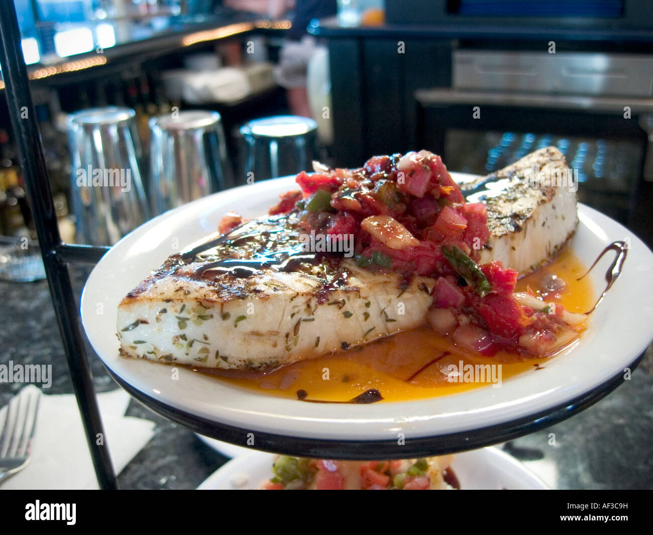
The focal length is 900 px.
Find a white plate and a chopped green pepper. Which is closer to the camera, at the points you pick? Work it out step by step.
White plate: pixel (463, 468), depth ≈ 41.0 cm
Chopped green pepper: pixel (467, 270), depth ≈ 36.5 cm
Compare the depths: 36.5 < 41.0
Answer: chopped green pepper
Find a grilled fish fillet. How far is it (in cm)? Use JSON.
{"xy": [317, 292], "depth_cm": 35.6}
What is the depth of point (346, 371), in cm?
35.2
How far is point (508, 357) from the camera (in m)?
0.355
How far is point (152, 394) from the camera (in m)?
0.310
